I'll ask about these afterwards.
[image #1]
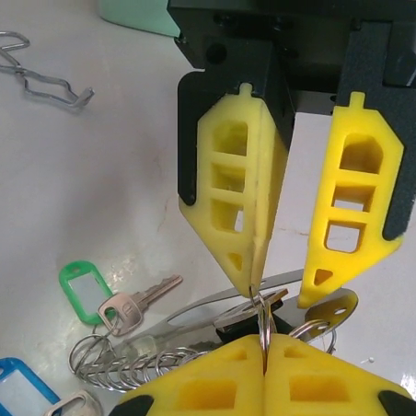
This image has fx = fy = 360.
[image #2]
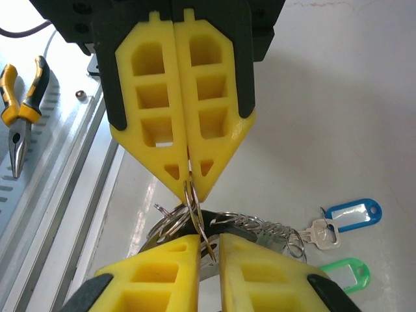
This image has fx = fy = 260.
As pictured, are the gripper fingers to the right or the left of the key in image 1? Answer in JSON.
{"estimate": "right"}
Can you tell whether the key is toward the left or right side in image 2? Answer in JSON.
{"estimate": "right"}
